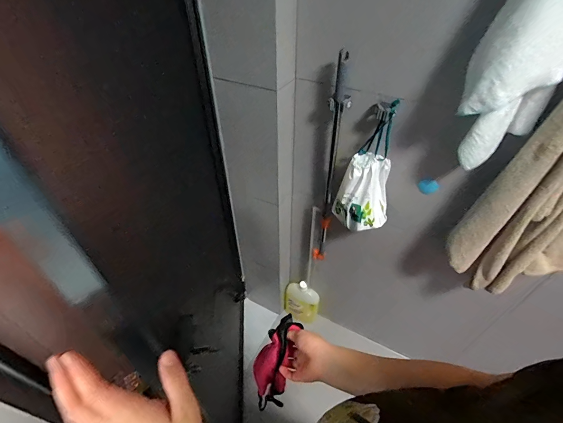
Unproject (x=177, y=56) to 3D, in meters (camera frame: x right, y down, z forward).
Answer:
(-0.271, -0.403, 0.781)

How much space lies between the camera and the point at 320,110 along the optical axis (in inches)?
33.07

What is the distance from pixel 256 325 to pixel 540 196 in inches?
51.46

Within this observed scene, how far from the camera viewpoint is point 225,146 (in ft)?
3.268

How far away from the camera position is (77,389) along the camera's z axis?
25.8 cm

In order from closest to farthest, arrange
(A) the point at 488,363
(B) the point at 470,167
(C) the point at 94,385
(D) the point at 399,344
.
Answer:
1. (C) the point at 94,385
2. (B) the point at 470,167
3. (A) the point at 488,363
4. (D) the point at 399,344

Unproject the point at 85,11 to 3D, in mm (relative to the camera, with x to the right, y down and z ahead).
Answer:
(-460, -469, 701)

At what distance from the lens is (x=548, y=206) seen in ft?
2.030

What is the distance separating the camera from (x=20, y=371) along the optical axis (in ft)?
2.036

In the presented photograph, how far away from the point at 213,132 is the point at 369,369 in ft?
2.507

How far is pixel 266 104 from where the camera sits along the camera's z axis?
0.820 metres

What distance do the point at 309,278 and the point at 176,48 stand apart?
1.033 m

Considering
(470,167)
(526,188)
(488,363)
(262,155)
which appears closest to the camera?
(526,188)

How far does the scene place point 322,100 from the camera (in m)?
0.819

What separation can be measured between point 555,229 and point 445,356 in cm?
94.3

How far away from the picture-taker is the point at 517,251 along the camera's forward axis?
27.92 inches

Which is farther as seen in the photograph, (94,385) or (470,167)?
(470,167)

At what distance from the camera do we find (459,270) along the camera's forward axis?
2.694 ft

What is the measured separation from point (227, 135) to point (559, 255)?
0.921 metres

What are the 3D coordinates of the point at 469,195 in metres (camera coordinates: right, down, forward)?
(0.511, -0.045, 0.814)

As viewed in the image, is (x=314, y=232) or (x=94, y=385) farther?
(x=314, y=232)

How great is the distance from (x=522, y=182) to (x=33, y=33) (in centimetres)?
111.7

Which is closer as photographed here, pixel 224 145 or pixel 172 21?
pixel 172 21
